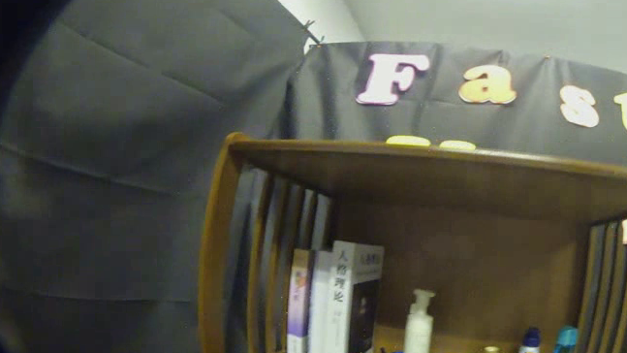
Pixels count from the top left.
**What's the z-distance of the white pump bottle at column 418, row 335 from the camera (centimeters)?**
Approximately 43.9 centimeters.

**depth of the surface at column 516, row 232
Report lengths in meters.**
Estimated at 0.498 meters.

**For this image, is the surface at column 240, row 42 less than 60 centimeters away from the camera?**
no

